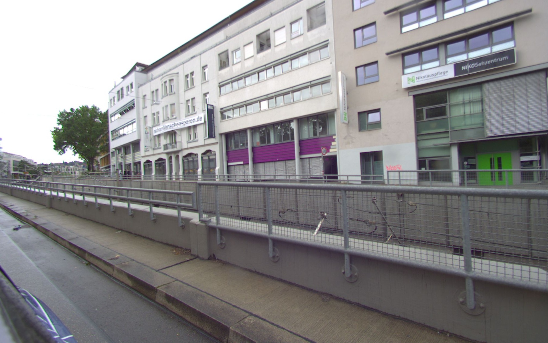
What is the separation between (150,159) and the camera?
150 ft

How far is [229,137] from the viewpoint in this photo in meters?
35.5

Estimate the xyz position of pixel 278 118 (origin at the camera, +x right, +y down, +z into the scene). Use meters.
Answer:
(0.91, -5.02, 28.44)

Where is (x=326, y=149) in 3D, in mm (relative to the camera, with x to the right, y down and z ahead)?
(4247, -1569, 21465)

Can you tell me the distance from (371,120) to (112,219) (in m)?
20.5

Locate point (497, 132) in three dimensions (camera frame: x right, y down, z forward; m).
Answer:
(14.28, -2.32, 17.83)

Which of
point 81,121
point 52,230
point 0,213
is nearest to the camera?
point 52,230

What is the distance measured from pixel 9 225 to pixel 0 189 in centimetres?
1730

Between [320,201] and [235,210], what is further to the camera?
[235,210]

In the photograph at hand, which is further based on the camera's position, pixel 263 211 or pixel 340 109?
pixel 340 109

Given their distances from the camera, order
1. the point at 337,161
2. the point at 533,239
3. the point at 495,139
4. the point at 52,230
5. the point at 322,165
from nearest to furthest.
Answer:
the point at 52,230, the point at 533,239, the point at 495,139, the point at 322,165, the point at 337,161

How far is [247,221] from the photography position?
15.6 m

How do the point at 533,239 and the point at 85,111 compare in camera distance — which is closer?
the point at 533,239

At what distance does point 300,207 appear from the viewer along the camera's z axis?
1292 centimetres

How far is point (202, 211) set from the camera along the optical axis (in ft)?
58.9

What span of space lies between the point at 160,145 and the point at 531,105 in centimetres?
4222

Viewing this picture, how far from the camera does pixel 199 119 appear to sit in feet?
120

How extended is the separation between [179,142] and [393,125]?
2878 cm

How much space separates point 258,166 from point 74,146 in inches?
2555

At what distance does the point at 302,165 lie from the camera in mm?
27725

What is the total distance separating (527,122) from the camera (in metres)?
16.9

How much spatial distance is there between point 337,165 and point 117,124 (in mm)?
45758

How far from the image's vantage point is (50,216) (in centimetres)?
903
